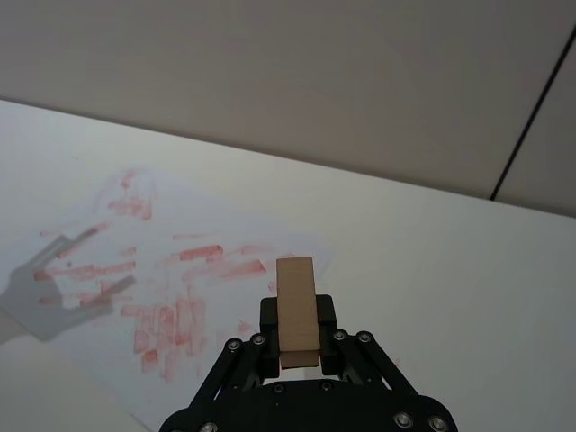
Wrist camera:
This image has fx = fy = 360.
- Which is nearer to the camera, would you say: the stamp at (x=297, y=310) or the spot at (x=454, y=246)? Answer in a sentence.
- In the depth comparison of the stamp at (x=297, y=310) and the spot at (x=454, y=246), the closer one is the stamp at (x=297, y=310).
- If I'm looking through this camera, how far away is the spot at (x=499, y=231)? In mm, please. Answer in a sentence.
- The spot at (x=499, y=231) is at a depth of 370 millimeters.
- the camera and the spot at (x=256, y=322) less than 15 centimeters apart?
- no
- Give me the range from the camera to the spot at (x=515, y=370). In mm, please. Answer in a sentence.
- Along the camera's viewing axis, the spot at (x=515, y=370) is 277 millimeters out.
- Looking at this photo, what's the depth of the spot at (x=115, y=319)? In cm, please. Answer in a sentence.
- From where the picture was taken, the spot at (x=115, y=319) is about 31.4 centimeters away.
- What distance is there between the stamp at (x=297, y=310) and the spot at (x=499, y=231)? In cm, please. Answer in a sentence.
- The distance of the stamp at (x=297, y=310) from the spot at (x=499, y=231) is about 30.6 centimeters.
